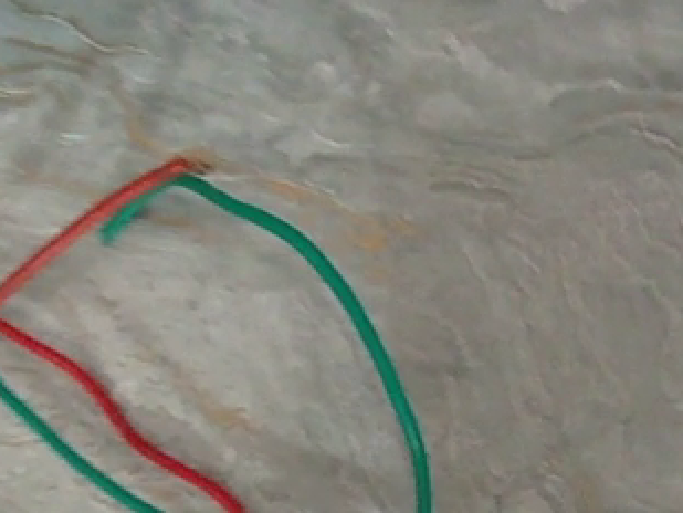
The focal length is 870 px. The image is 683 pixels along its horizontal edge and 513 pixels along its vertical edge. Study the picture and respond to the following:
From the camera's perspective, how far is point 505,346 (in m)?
0.18

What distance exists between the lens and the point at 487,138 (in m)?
0.19

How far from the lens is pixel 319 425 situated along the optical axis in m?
0.18

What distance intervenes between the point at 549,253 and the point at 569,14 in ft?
0.17

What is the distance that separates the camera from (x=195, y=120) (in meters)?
0.20

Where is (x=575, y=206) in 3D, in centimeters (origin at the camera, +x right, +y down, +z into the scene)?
(4.9, -1.0, 19.0)

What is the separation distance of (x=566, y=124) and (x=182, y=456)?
0.11m

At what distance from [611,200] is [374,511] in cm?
8.3

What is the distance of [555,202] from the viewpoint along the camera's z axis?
190 mm

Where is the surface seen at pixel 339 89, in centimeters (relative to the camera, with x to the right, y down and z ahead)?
(-0.1, -3.6, 19.6)

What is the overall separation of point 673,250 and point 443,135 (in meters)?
0.05

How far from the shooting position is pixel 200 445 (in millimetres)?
182

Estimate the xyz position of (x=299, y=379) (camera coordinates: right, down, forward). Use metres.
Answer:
(-0.009, 0.027, 0.185)

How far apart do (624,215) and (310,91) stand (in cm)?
7.2

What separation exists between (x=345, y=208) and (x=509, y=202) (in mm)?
35

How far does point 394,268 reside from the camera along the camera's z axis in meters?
0.19

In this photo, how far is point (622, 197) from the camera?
0.624 ft

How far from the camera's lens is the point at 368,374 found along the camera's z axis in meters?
0.18
